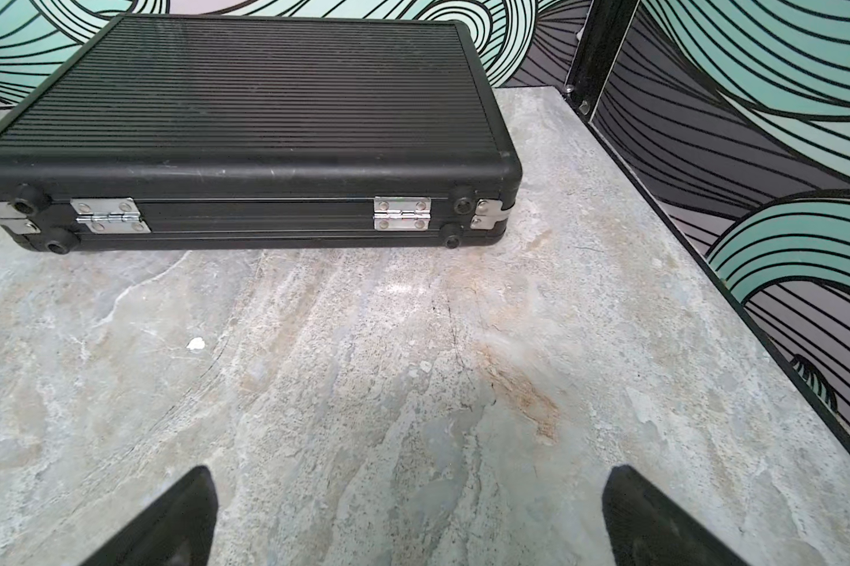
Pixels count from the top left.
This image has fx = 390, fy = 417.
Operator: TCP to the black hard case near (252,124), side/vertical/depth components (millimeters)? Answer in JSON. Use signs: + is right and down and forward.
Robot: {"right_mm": -89, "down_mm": -57, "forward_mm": 175}
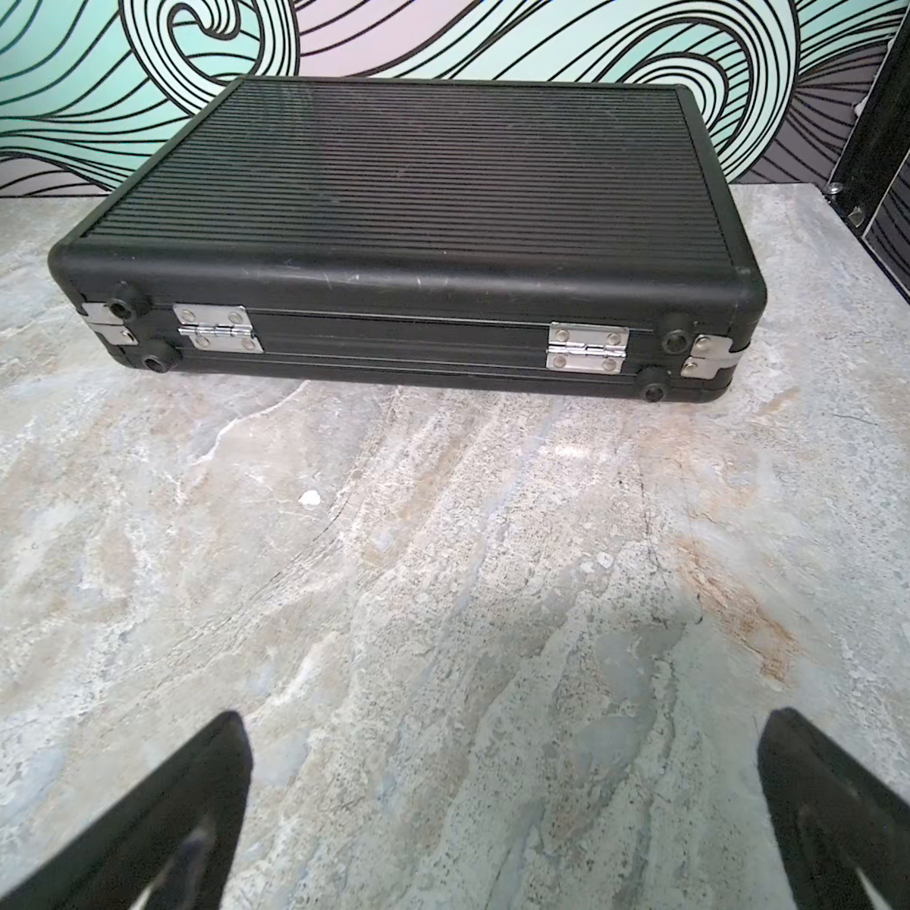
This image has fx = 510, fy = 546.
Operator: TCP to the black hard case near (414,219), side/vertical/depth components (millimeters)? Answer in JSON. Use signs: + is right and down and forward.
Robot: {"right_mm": -37, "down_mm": -72, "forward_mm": 182}
